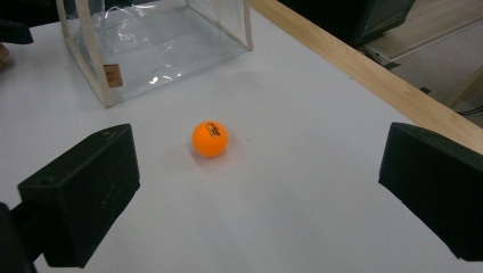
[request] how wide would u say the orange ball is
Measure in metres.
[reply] About 0.038 metres across.
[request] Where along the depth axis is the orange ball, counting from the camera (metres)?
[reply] Roughly 0.262 metres.
